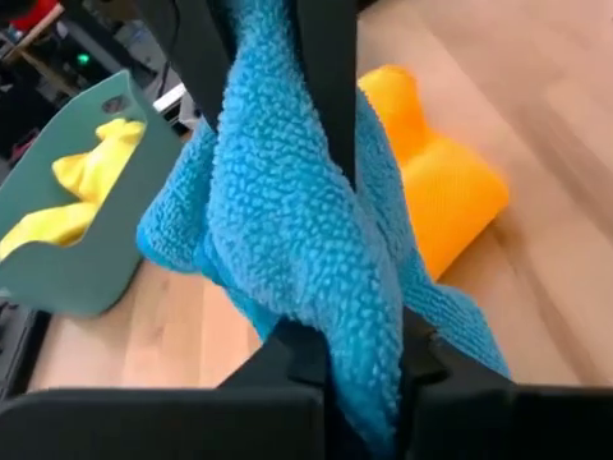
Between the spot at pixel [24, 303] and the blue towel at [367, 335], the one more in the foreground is the blue towel at [367, 335].
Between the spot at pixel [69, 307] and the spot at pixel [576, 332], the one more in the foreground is the spot at pixel [576, 332].
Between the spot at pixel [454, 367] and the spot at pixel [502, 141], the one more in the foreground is the spot at pixel [454, 367].
